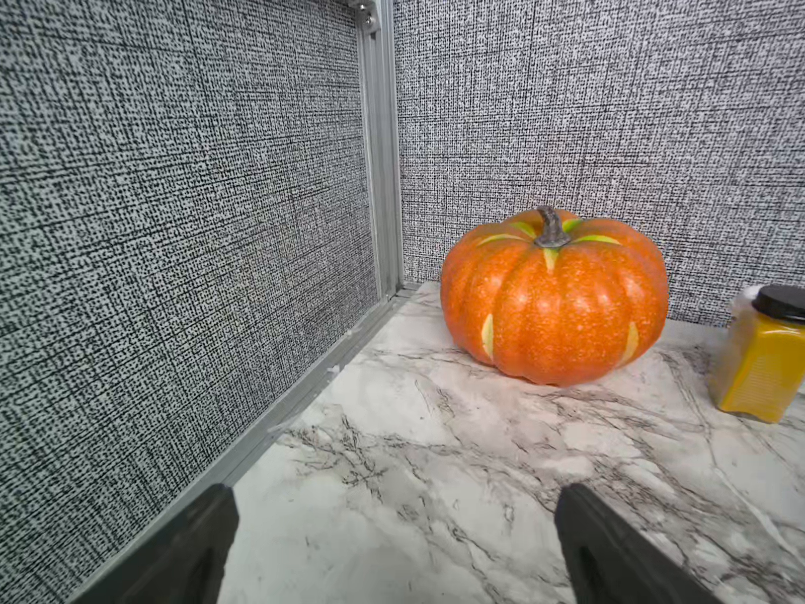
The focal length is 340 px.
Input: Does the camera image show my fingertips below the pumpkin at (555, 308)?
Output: Yes.
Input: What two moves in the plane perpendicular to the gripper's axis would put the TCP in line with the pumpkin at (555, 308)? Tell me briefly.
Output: You'd move 13.9 cm right and 4.1 cm down.
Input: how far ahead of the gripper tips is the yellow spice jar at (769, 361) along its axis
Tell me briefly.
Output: About 16.2 cm.
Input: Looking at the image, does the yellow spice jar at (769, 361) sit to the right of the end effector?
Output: Yes.
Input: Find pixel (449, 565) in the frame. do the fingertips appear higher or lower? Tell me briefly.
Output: The fingertips are higher in the frame.
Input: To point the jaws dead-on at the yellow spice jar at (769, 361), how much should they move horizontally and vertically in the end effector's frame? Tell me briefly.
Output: Go 30.6 cm right and 7.1 cm down.
